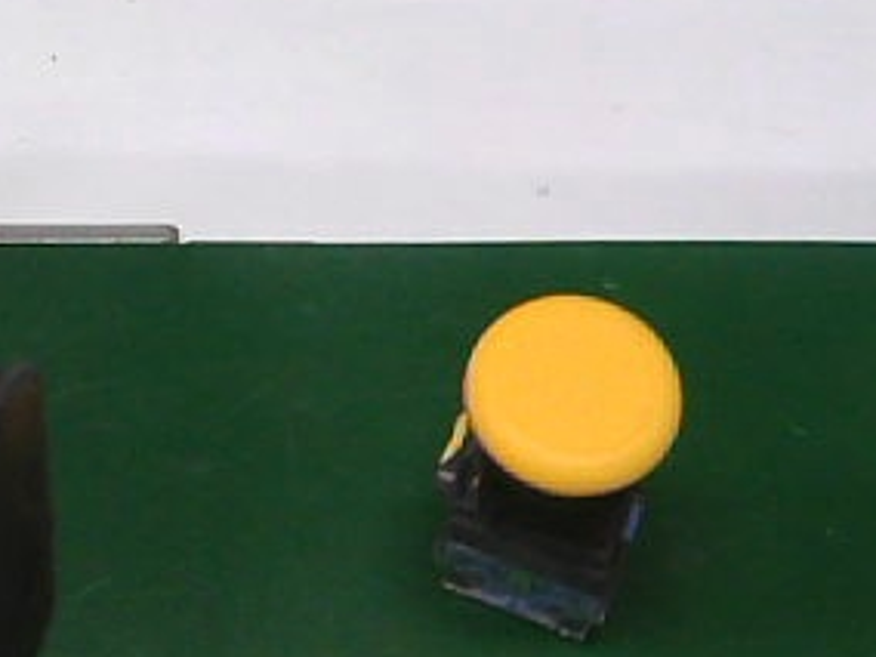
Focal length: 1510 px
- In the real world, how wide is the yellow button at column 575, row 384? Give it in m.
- I'd put it at 0.039 meters.
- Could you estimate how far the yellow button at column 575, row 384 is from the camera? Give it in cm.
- Around 27.0 centimeters.
